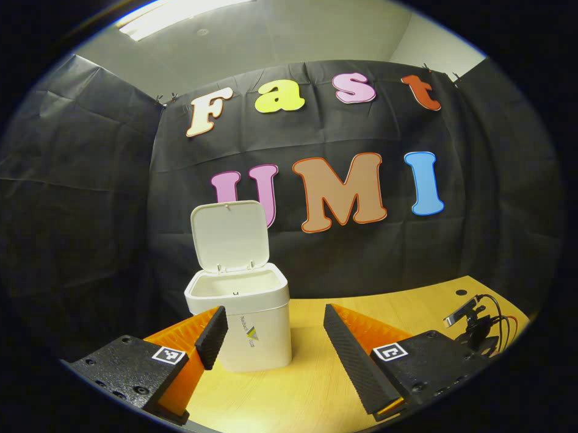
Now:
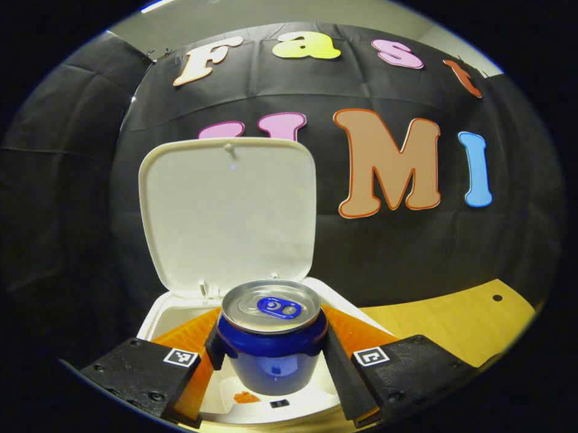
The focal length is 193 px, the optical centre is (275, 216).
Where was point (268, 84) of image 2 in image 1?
[253, 140]
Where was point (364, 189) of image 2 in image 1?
[318, 213]
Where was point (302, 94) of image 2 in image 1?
[276, 147]
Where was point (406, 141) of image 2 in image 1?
[348, 174]
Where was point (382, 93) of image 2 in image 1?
[334, 136]
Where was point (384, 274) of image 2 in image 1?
[346, 271]
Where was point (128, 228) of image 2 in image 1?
[162, 244]
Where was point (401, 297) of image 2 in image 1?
[367, 290]
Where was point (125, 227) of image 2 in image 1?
[160, 243]
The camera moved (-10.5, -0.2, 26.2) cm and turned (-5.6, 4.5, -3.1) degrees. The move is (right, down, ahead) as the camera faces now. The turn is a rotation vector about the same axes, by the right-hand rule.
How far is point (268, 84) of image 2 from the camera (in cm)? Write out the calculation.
Same point in image 1: (253, 140)
Lens distortion: too large to triangulate
Estimated depth: about 42.5 cm
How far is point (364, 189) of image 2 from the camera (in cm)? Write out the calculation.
Same point in image 1: (318, 213)
Lens distortion: too large to triangulate
Estimated depth: about 42.0 cm
